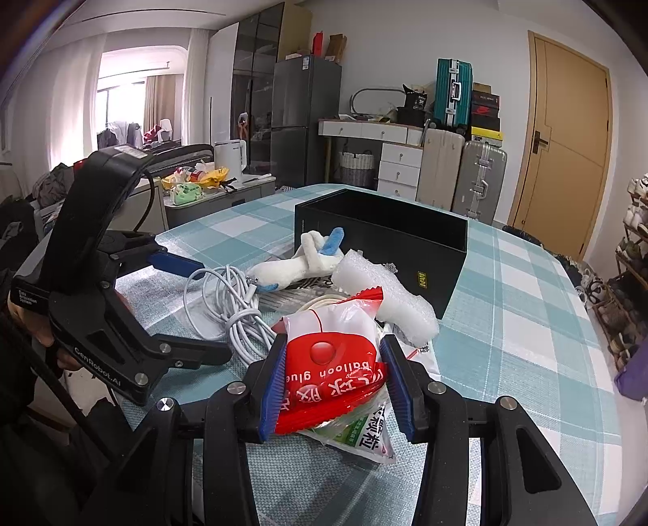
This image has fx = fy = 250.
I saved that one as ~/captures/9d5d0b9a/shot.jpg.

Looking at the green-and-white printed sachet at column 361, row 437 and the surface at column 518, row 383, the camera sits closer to the green-and-white printed sachet at column 361, row 437.
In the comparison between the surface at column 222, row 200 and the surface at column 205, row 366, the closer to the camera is the surface at column 205, row 366.
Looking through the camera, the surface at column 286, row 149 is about 2.351 m away.
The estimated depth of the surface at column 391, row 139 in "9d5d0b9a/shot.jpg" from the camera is 1.847 m.
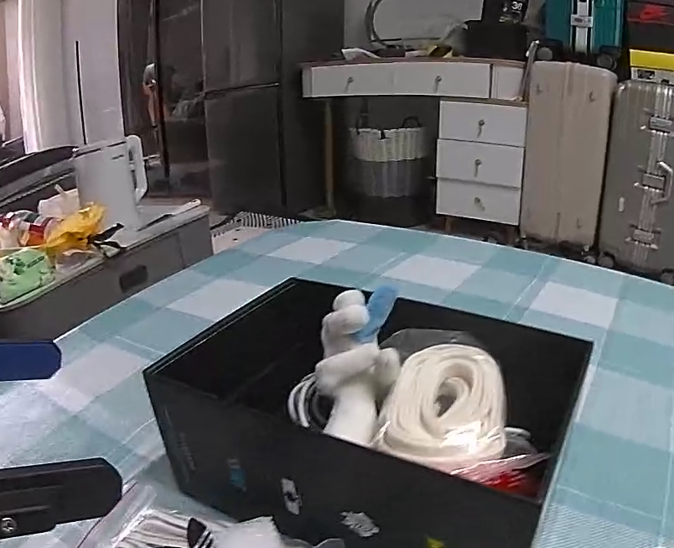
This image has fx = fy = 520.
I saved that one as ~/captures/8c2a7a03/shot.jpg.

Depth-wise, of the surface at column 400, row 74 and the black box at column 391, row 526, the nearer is the black box at column 391, row 526.
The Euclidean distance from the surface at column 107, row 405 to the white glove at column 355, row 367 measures 0.220 m.
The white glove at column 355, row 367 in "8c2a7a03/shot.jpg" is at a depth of 0.212 m.
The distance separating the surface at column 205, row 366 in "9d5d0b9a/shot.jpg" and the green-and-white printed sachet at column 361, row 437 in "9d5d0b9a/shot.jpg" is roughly 0.120 m.
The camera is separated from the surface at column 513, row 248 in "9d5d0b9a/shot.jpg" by 0.450 m.
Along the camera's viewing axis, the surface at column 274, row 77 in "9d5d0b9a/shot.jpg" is 2.029 m out.
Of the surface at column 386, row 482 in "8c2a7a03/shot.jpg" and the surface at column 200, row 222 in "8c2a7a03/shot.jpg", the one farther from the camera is the surface at column 200, row 222 in "8c2a7a03/shot.jpg".
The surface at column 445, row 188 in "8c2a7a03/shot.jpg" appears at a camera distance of 2.138 m.
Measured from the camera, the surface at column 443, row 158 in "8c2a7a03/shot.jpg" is 2.100 m away.
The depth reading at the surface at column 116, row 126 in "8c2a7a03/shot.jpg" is 3.259 m.
